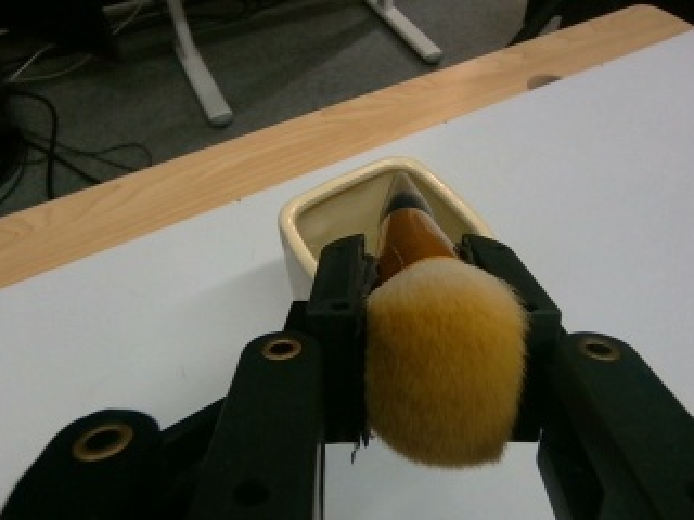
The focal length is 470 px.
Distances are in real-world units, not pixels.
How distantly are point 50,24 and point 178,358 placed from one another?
5.300ft

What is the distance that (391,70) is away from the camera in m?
1.518

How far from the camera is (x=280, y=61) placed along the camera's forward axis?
1551 millimetres

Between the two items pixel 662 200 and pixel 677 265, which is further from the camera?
pixel 662 200

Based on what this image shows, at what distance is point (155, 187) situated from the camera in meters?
0.408

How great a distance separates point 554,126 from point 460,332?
0.405m

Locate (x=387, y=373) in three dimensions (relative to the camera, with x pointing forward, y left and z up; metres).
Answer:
(0.075, -0.006, -0.018)

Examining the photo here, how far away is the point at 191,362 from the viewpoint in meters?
0.290

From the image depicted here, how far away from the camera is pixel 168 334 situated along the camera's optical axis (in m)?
0.302

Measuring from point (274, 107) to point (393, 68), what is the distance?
421mm

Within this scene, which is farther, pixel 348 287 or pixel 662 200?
pixel 662 200

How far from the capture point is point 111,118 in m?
1.403

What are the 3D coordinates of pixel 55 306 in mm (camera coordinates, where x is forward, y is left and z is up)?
(316, 192, -31)

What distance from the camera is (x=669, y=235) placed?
1.109 feet

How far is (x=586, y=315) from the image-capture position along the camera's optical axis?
0.987ft

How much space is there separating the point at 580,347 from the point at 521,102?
1.371 ft

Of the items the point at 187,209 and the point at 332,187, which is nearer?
the point at 332,187

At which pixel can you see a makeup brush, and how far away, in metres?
(445, 358), 0.070 metres
